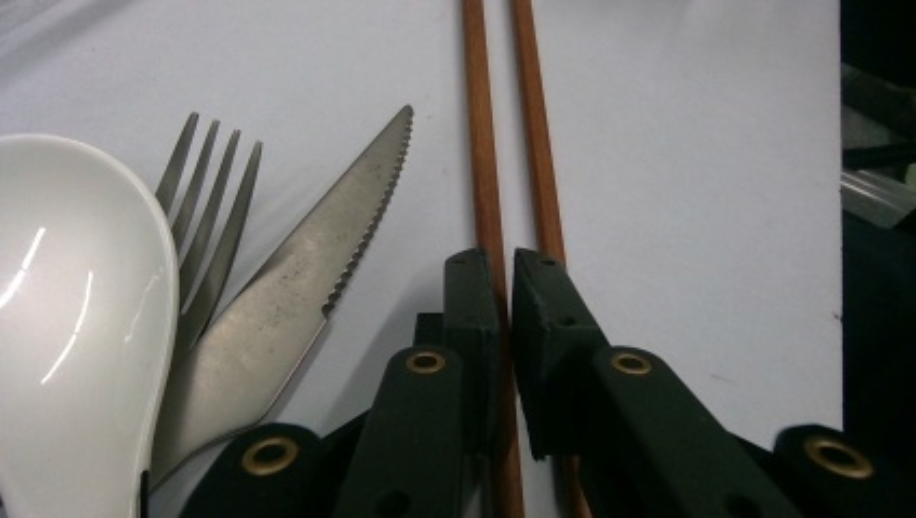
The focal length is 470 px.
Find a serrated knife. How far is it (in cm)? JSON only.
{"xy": [230, 376], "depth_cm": 9.5}
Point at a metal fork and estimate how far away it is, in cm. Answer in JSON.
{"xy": [199, 301], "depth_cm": 10.4}
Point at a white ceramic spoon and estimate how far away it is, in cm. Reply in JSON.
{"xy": [87, 251], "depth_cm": 9.0}
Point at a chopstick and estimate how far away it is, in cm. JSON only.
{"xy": [487, 221], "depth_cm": 11.9}
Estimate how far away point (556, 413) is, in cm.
7.6
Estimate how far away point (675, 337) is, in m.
0.118
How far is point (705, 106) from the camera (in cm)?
16.4
